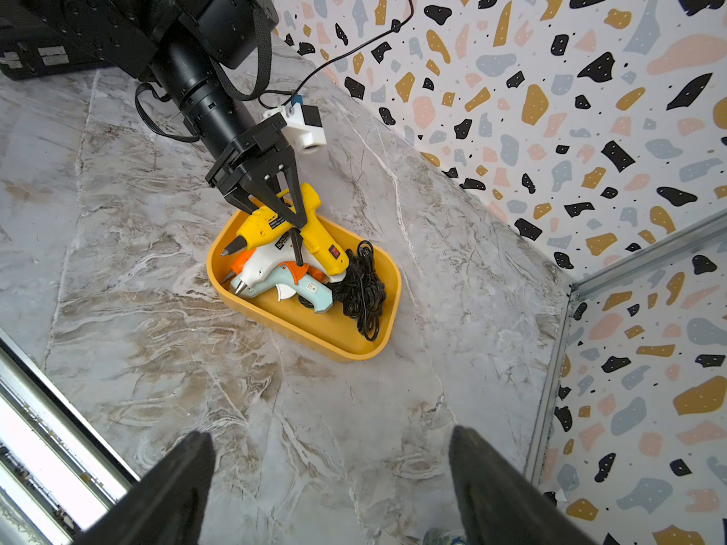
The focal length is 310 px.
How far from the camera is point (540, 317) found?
609 mm

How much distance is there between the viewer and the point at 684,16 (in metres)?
0.450

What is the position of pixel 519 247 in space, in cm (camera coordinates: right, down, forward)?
(32.2, -4.9, 68.0)

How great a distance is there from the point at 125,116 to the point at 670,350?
35.40 inches

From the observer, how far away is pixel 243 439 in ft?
1.096

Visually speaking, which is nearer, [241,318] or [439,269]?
[241,318]

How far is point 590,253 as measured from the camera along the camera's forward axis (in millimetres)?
684

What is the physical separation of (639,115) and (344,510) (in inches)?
26.99

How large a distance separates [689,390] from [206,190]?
713 mm

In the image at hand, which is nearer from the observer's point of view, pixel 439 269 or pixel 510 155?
pixel 439 269

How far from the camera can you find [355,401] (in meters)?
0.403

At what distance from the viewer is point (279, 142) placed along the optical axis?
304 mm

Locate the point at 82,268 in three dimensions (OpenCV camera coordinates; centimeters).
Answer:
(-34.5, -0.5, 34.0)

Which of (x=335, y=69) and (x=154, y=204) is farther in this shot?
(x=335, y=69)

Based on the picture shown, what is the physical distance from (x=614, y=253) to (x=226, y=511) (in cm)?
77.7

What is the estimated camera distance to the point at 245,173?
280mm

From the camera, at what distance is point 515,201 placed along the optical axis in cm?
69.7
